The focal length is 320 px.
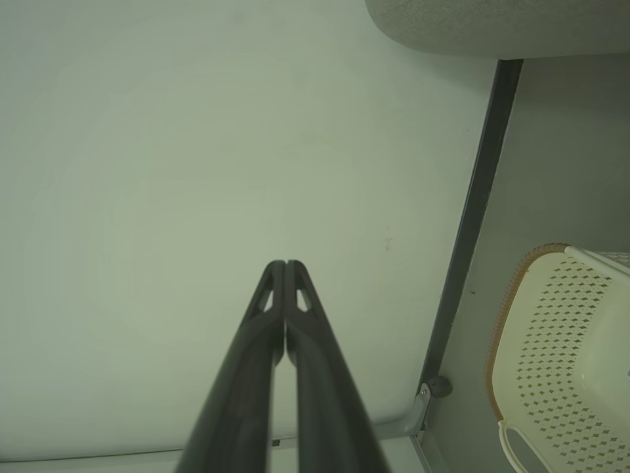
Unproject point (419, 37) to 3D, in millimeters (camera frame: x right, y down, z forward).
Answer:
(126, -242, 418)

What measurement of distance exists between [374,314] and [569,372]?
391mm

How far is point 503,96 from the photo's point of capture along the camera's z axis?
1.990 feet

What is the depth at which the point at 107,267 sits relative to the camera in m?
0.61

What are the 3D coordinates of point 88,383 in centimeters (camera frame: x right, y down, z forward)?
(-54.8, 35.5, 72.4)

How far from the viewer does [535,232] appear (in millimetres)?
580

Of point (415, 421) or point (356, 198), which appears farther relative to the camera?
point (415, 421)

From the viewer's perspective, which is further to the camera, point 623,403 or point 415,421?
point 415,421

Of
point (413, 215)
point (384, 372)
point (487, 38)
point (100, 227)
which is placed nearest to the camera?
point (487, 38)

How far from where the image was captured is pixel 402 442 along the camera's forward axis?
3.087 ft

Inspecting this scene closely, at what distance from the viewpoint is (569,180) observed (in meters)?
0.52

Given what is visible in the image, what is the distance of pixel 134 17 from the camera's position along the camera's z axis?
459 millimetres

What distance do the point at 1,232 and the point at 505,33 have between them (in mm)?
795

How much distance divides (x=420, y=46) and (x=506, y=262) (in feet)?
1.41

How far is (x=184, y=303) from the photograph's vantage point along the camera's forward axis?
683 millimetres

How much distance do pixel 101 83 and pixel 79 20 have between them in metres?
0.08

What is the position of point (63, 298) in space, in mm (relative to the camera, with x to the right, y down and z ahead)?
(-511, 125, 619)

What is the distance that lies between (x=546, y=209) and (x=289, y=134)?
45.0cm

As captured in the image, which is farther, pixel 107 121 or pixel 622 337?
pixel 107 121

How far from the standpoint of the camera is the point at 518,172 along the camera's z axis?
24.27 inches

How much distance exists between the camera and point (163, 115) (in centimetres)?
52.2

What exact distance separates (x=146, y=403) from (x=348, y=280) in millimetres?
614

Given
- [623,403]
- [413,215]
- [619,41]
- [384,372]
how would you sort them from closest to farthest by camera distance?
[619,41] → [623,403] → [413,215] → [384,372]
